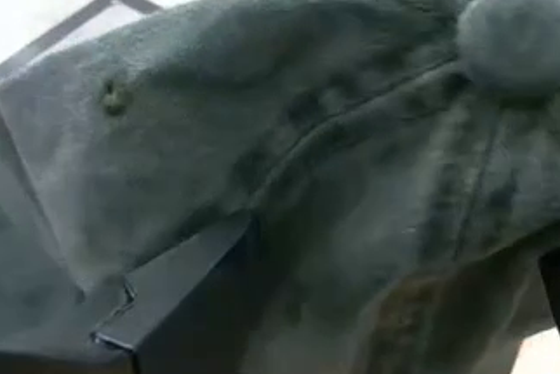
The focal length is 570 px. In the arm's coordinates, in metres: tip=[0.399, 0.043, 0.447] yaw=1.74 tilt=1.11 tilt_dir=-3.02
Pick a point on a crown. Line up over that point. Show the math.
Crown: at (451, 178)
Where the gripper would land: (402, 245)
Error right in the image: about 0.004 m
Error up in the image: about -0.003 m
Image right, in the arm's axes = (cos(yaw), sin(yaw)) = (cos(1.74), sin(1.74)) = (-0.168, 0.986)
Image up, in the arm's axes = (-sin(yaw), cos(yaw)) = (-0.986, -0.168)
Move = error right * image right + error up * image up = 0.004 * (-0.168, 0.986) + (-0.003) * (-0.986, -0.168) = (0.002, 0.004) m
New position = tip + move = (0.399, 0.043) + (0.002, 0.004) = (0.401, 0.047) m
Distance to move = sqrt(0.002^2 + 0.004^2) = 0.004 m
Lined up to begin with (within 0.02 m)? 0.004 < 0.02, so yes
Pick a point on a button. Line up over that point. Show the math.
Button: at (520, 26)
Where the gripper would land: (402, 245)
Error right in the image: about 0.012 m
Error up in the image: about 0.012 m
Image right, in the arm's axes = (cos(yaw), sin(yaw)) = (cos(1.74), sin(1.74)) = (-0.168, 0.986)
Image up, in the arm's axes = (-sin(yaw), cos(yaw)) = (-0.986, -0.168)
Move = error right * image right + error up * image up = 0.012 * (-0.168, 0.986) + 0.012 * (-0.986, -0.168) = (-0.014, 0.010) m
New position = tip + move = (0.399, 0.043) + (-0.014, 0.010) = (0.385, 0.053) m
Distance to move = sqrt((-0.014)^2 + 0.010^2) = 0.017 m
Lined up to begin with (within 0.02 m)? 0.017 < 0.02, so yes
